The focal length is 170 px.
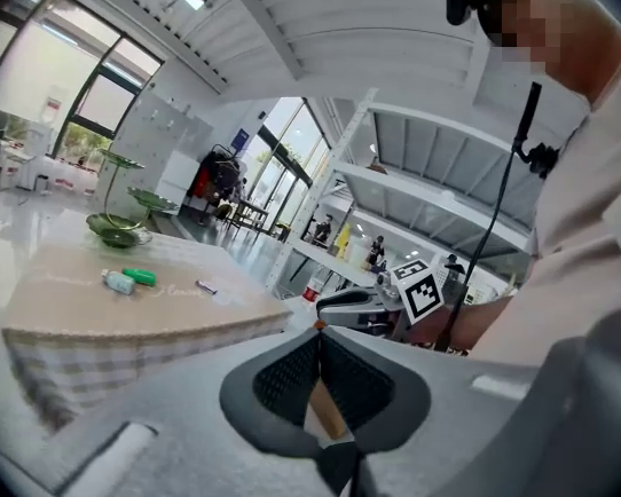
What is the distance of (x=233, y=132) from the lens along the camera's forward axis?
3.133 meters

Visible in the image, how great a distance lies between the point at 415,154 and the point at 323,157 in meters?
5.933

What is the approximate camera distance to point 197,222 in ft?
10.204

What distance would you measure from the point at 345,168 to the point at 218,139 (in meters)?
3.535

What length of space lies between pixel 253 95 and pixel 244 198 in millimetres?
2424

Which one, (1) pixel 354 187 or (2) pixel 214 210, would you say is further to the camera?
(2) pixel 214 210

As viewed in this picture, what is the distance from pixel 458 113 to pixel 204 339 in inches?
82.42

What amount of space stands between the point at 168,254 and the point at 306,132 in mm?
5771

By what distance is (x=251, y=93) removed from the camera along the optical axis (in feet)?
7.079

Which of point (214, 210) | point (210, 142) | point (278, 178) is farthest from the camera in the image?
point (278, 178)

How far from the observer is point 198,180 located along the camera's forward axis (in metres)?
2.837

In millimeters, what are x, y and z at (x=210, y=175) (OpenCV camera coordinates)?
(-1930, -1376, 2949)

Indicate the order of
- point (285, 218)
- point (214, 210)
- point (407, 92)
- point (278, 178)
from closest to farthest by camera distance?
point (407, 92), point (214, 210), point (278, 178), point (285, 218)

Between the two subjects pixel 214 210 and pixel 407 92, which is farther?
pixel 214 210

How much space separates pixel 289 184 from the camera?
18.408 feet

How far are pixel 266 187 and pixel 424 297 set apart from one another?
17.349 ft

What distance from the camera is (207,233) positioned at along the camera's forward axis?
9.668ft

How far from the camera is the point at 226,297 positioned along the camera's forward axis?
1.818ft

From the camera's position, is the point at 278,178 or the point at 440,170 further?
the point at 278,178

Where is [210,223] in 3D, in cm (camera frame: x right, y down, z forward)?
(-216.6, -52.1, 347.9)

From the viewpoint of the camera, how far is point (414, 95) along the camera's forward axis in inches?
42.18

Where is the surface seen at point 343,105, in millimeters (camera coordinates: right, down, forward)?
(936, -4351, 4314)

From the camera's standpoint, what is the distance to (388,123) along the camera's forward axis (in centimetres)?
82.7
